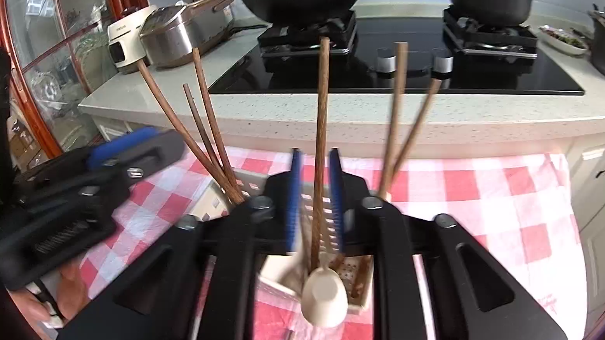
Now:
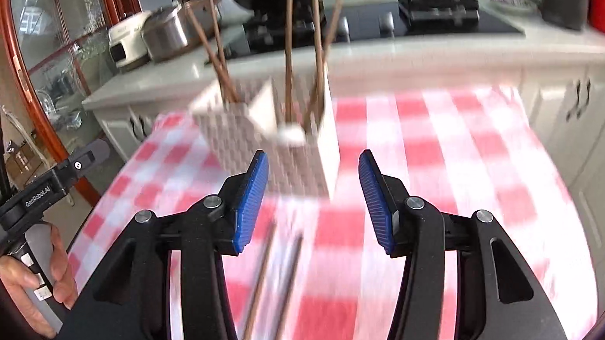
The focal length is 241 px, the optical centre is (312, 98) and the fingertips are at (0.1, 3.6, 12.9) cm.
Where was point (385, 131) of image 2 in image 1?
[428, 206]
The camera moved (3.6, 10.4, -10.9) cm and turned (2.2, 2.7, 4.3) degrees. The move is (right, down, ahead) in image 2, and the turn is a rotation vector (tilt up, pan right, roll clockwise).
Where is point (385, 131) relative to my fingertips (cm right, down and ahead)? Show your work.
Match in image 1: (428, 206)
Lens distortion: too large to triangulate
Depth by eye ≈ 37.2 cm
Right of the camera ≈ 11.7 cm
Down from the camera ≈ 5.2 cm
From the fingertips = (right, down, depth) − fingertips = (11.7, 5.2, 37.2) − (0.1, 3.6, 12.9) = (11.6, 1.6, 24.3) cm
Would closing now pinch that exact spot? no
